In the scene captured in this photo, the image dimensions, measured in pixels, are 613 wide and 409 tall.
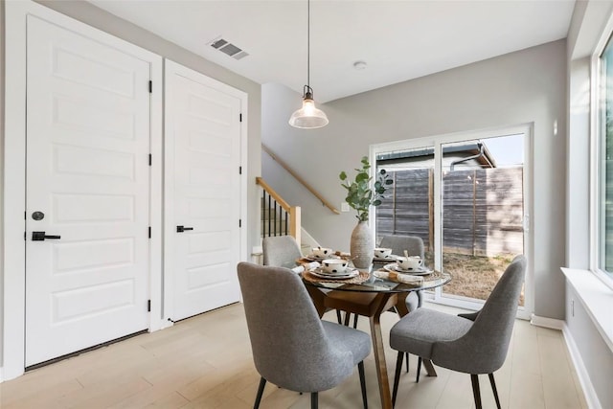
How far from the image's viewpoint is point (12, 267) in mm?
1962

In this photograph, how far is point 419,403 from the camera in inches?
67.6

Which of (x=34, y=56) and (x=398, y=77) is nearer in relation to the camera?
(x=34, y=56)

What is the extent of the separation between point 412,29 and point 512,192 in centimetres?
191

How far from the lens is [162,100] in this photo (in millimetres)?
2785

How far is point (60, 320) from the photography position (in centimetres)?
218

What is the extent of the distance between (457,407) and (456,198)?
228 cm

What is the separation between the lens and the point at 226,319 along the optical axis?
2994 millimetres

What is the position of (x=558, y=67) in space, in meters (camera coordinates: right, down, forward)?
(2.33, -1.26, 2.75)

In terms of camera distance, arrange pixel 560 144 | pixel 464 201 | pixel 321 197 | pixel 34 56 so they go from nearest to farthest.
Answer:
pixel 34 56 → pixel 560 144 → pixel 464 201 → pixel 321 197

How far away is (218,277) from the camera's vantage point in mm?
3283

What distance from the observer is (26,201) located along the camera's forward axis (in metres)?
2.02

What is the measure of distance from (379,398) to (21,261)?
2.47m

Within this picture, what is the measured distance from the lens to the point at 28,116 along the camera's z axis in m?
2.03

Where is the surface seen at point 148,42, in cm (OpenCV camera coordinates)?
(-143, -147, 271)

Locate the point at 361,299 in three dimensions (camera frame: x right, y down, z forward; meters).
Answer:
(0.35, 0.60, 1.88)

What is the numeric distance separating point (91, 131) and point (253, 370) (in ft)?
7.15

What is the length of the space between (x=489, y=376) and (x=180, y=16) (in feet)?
10.9

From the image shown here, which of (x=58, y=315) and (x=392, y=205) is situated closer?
(x=58, y=315)

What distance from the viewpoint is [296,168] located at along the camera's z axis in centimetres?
468

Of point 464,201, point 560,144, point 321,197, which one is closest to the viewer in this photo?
point 560,144

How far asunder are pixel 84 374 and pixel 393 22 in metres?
3.51

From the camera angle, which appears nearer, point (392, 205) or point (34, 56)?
point (34, 56)
